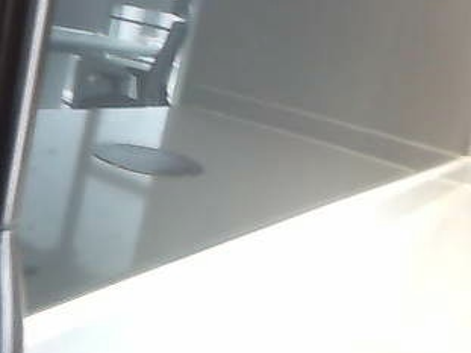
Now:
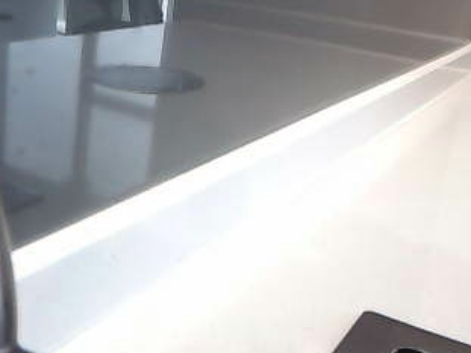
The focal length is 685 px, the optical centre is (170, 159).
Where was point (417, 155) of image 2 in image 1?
[403, 262]
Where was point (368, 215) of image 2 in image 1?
[353, 319]
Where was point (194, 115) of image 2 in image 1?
[194, 204]
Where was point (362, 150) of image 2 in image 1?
[351, 252]
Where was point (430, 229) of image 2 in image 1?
[412, 339]
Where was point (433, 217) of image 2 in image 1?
[416, 327]
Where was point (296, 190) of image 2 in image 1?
[284, 285]
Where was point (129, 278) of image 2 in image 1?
out of view
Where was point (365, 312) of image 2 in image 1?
out of view
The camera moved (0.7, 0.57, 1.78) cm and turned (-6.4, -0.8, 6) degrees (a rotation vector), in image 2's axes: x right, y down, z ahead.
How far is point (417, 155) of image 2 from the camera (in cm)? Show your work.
Same point in image 1: (403, 262)
Lens distortion: small
Corrected for the turn = (403, 262) rotated by (6.4, 0.8, -6) degrees = (417, 160)
Disparity in y = 160 − 155 = 5 px, too small to triangulate
Depth by eye ≈ 70.6 cm
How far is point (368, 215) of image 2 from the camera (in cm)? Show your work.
Same point in image 1: (353, 319)
Lens distortion: small
Corrected for the turn = (353, 319) rotated by (6.4, 0.8, -6) degrees = (371, 221)
Disparity in y = 221 − 215 = 6 px, too small to triangulate
Depth by eye ≈ 53.2 cm
